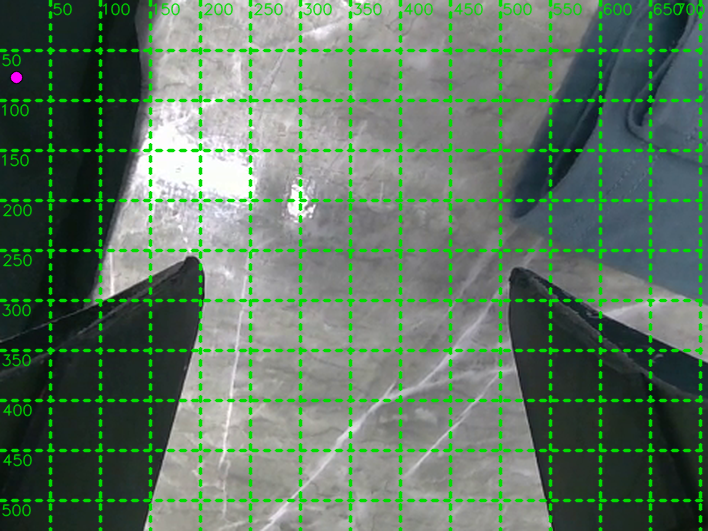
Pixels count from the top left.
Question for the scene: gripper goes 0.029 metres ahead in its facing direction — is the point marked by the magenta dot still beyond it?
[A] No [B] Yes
B
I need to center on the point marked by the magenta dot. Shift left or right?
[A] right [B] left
B
